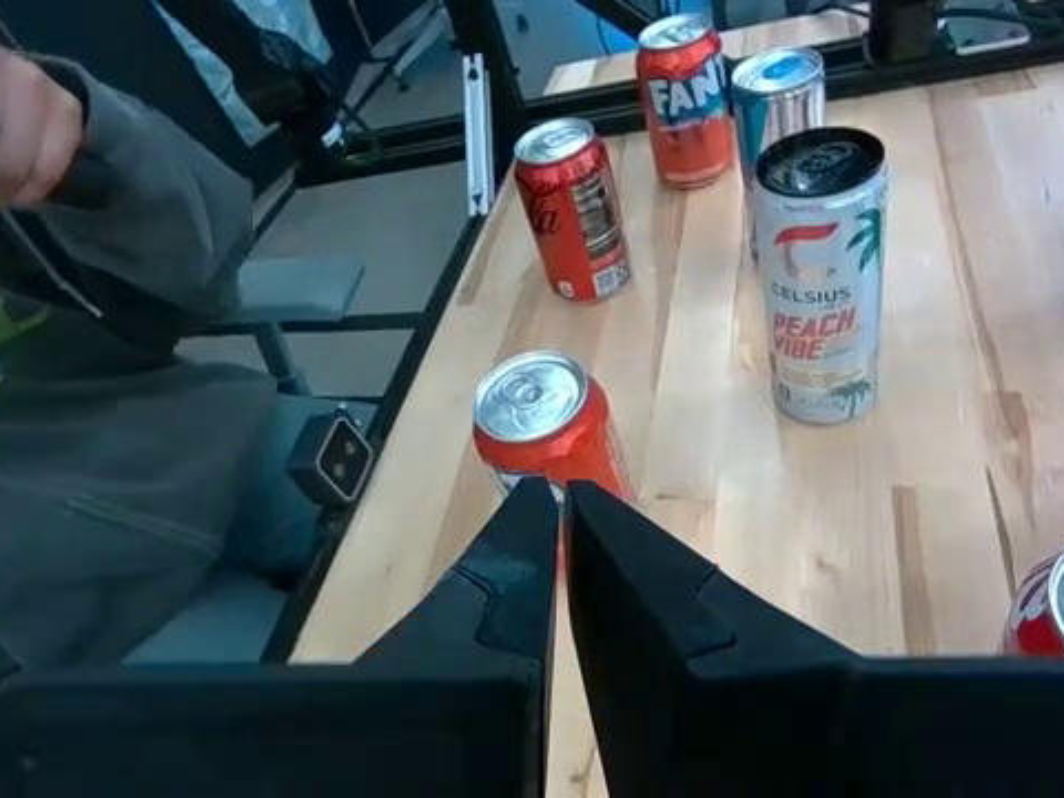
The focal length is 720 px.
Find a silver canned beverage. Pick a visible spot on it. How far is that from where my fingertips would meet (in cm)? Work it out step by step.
Where the fingertips would meet: pixel (575, 517), depth ≈ 10.9 cm
Silver canned beverage: pixel (821, 191), depth ≈ 31.1 cm
Forward = object depth − fingertip depth = 31.1 − 10.9 = 20.2 cm
Right of the fingertips ≈ 12.6 cm
Down from the fingertips ≈ -10.6 cm
Distance = √(forward² + right² + down²) = √(20.2² + 12.6² + (-10.6)²) = 26.1 cm
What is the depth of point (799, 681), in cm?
4.0
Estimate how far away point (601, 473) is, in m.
0.33
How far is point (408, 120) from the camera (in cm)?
86.8
